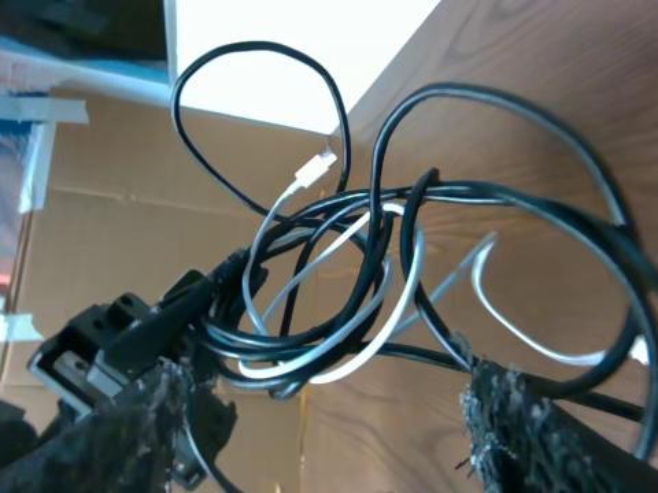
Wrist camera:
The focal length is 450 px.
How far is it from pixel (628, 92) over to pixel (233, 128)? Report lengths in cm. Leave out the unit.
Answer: 82.4
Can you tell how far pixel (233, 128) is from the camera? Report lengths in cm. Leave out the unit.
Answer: 100.1
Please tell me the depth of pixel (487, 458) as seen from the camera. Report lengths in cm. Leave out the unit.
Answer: 7.8
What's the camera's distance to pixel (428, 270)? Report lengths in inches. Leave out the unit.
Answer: 21.5
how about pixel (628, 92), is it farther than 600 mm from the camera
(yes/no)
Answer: No.
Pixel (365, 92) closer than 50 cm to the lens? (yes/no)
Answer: No.
